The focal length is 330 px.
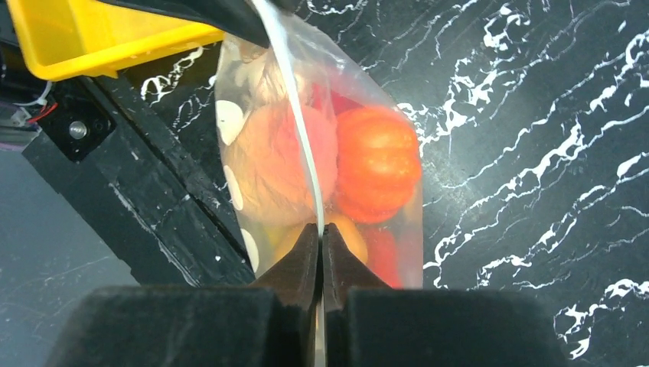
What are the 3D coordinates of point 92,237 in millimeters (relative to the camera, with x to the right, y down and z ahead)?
(-276, 60, 389)

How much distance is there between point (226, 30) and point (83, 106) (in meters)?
0.323

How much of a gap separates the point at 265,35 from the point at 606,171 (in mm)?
362

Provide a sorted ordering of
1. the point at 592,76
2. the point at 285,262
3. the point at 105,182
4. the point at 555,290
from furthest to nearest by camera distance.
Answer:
the point at 105,182 > the point at 555,290 > the point at 592,76 > the point at 285,262

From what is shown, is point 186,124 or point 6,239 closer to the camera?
point 186,124

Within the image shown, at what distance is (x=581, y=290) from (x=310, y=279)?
381 mm

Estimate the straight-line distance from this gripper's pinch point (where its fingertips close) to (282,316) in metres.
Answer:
0.106

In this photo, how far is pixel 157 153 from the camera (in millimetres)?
373

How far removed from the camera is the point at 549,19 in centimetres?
31.7

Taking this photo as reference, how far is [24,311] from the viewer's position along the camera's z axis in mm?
409

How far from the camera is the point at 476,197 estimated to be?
0.342 m

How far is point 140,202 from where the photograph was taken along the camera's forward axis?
38.0cm

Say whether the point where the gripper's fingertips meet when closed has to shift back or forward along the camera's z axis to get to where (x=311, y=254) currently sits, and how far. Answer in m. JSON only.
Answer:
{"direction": "back", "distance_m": 0.042}

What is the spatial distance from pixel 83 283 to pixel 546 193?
532mm

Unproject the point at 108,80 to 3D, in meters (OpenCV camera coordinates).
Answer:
(-0.243, -0.119, 0.368)

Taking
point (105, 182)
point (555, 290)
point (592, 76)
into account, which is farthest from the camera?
point (105, 182)

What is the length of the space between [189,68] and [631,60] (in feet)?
1.450

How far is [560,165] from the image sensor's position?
331 mm

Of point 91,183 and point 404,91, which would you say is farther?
point 91,183

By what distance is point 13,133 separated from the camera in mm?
385

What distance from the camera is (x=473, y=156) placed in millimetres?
338

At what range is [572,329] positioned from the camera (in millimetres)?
347

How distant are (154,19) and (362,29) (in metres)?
0.223

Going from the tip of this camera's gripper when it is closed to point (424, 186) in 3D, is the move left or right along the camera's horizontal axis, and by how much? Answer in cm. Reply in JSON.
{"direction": "right", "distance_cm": 10.5}

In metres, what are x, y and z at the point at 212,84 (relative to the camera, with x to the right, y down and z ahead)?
(-0.121, -0.110, 0.356)

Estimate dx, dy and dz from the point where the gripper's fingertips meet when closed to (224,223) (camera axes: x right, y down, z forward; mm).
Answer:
(-112, 23, 227)

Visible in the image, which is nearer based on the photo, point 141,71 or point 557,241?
point 557,241
